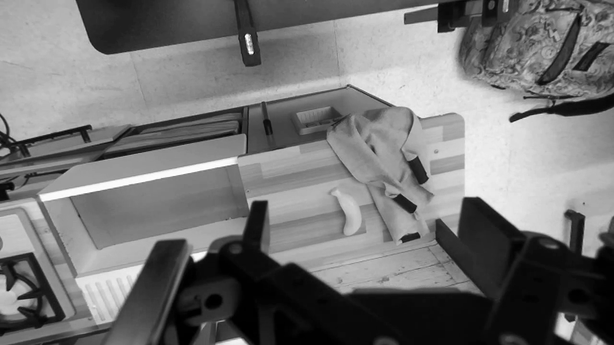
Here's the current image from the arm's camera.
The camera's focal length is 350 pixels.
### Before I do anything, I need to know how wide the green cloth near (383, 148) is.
0.119 m

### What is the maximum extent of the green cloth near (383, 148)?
0.201 m

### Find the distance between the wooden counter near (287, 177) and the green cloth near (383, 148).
0.166 m

